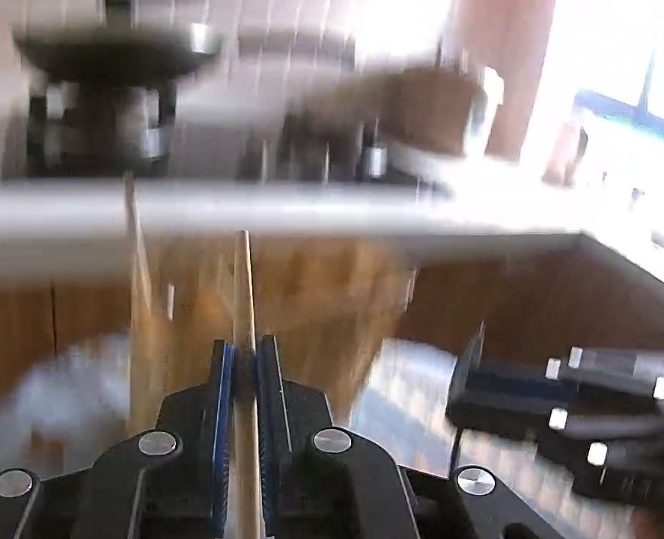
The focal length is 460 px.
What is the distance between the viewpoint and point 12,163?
413 millimetres

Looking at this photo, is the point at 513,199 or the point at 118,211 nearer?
the point at 118,211

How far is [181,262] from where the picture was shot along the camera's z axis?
0.926 ft

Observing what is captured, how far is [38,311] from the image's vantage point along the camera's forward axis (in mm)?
361

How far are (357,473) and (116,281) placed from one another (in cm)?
38.1

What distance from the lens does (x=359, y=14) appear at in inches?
40.92

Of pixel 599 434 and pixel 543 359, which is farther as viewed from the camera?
pixel 543 359

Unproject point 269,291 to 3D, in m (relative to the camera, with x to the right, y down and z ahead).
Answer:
(-0.046, 0.016, 0.338)

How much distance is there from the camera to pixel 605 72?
1.353m

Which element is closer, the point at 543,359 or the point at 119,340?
the point at 119,340

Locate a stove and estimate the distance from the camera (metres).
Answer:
(116, 141), 0.543 metres

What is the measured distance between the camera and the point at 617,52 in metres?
1.286

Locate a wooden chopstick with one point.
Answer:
(245, 314)

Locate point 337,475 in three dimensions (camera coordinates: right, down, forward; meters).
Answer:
(0.002, 0.037, 0.077)

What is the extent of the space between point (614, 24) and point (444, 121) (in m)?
0.935

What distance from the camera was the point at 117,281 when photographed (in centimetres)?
39.6

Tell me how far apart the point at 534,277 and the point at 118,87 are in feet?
2.843

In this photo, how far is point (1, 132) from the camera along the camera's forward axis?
497mm

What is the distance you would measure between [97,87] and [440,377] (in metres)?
0.536
